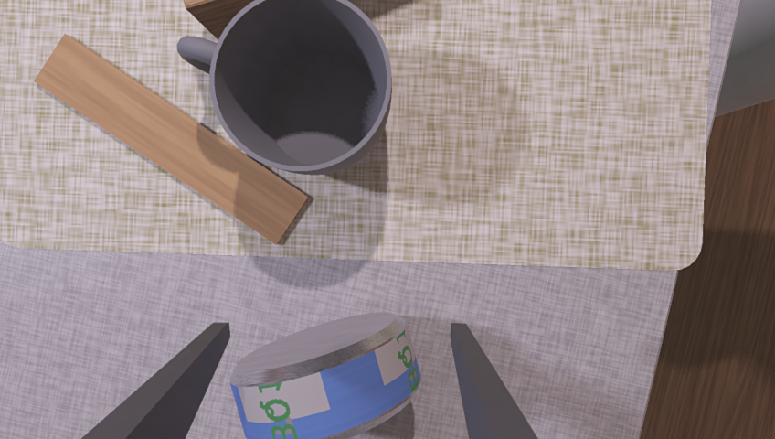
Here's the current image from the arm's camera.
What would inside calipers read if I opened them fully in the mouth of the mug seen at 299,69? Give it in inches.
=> 3
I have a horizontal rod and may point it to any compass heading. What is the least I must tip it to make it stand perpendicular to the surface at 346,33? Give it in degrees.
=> 5
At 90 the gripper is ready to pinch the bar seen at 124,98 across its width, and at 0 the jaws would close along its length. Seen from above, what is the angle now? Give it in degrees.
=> 34
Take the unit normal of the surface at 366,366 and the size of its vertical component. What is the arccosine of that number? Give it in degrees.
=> 36
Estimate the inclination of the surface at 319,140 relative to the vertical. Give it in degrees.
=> 90
